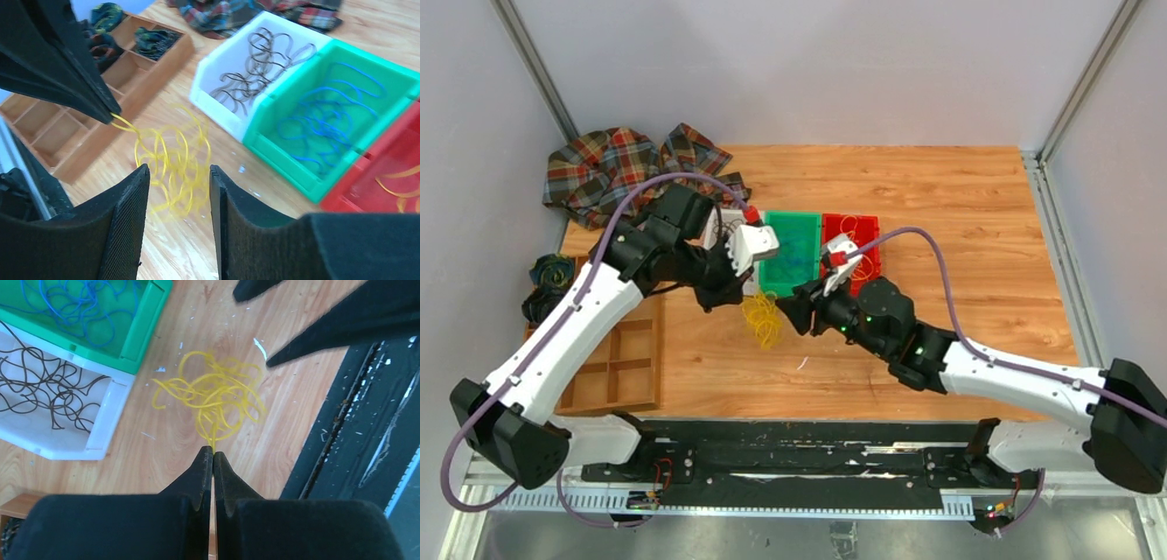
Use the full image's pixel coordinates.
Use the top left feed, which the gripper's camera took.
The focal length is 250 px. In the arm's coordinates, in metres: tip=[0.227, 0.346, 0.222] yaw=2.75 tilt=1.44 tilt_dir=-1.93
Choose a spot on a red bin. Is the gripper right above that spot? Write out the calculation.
Red bin: at (365, 186)
Where the gripper would land: (226, 239)
Gap right in the image: about 0.175 m
Gap up in the image: about 0.052 m
Image right, in the arm's axes = (cos(yaw), sin(yaw)) = (cos(2.75), sin(2.75)) = (-0.924, 0.382)
Image up, in the arm's axes = (-sin(yaw), cos(yaw)) = (-0.382, -0.924)
Move = gap right * image right + gap up * image up = 0.175 * (-0.924, 0.382) + 0.052 * (-0.382, -0.924) = (-0.182, 0.019) m
New position = tip + move = (0.227, 0.346) + (-0.182, 0.019) = (0.045, 0.365) m
Distance to move = sqrt((-0.182)^2 + 0.019^2) = 0.183 m
Lined up (within 0.02 m)? 0.183 >= 0.02, so no
